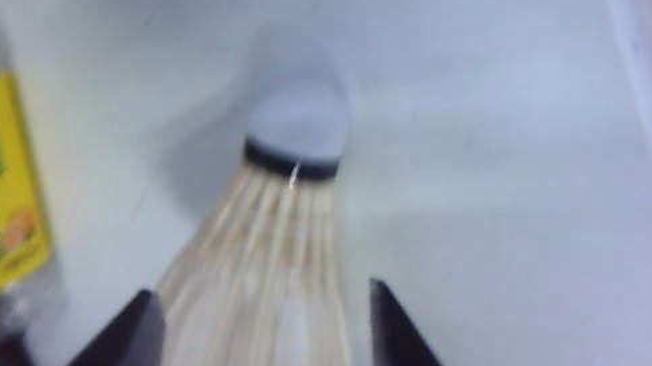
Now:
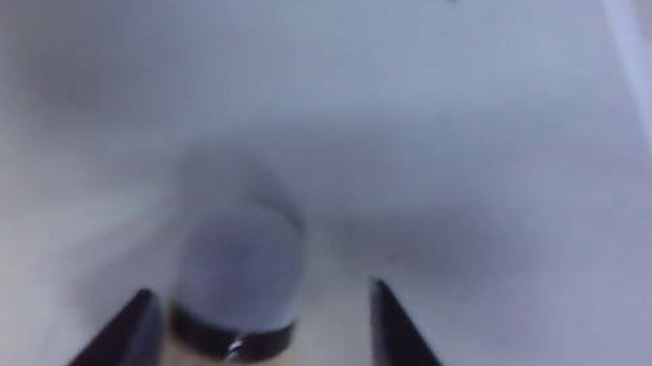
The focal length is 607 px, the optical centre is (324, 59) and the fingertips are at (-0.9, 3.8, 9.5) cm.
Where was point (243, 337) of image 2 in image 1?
[298, 164]
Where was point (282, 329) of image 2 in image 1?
[328, 163]
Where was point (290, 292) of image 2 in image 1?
[335, 139]
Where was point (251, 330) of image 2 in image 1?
[308, 158]
